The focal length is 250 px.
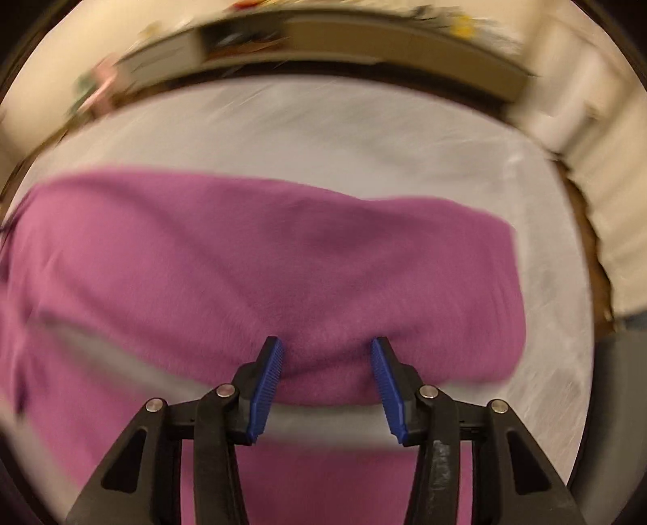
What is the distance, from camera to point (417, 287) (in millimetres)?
128

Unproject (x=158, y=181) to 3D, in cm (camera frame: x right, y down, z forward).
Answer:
(-13.1, -7.6, 15.5)

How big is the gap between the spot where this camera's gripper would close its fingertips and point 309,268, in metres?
0.042

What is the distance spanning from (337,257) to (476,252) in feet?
0.298

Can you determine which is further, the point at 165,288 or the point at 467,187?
the point at 467,187

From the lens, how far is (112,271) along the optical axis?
13.0cm

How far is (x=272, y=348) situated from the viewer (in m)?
0.102

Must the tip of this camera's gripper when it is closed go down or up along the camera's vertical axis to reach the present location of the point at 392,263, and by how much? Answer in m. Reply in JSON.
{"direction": "up", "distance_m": 0.044}

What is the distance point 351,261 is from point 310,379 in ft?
0.215

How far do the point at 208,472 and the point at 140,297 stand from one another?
0.125 m

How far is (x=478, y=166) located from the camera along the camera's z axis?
171 millimetres

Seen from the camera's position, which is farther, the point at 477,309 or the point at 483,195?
the point at 483,195

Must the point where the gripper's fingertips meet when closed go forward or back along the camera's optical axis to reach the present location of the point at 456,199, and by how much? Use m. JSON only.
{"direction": "forward", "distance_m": 0.029}

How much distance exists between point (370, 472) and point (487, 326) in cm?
10.6

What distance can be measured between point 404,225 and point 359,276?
0.145ft

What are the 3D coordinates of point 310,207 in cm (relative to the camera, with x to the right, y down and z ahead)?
(-0.8, -4.2, 14.5)

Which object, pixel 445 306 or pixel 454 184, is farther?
pixel 454 184

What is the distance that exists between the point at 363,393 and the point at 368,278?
0.197 ft

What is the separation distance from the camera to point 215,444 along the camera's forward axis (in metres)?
0.051

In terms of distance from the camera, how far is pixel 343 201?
5.79 inches

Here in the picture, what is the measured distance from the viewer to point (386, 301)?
12.5 centimetres

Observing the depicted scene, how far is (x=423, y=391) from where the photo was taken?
0.240 ft

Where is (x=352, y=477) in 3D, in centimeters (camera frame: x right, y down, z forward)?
(1.5, 10.8, 10.2)

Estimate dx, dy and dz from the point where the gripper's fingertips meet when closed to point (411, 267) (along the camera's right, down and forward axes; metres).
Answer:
(0.047, -0.042, 0.003)

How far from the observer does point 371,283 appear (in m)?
0.129
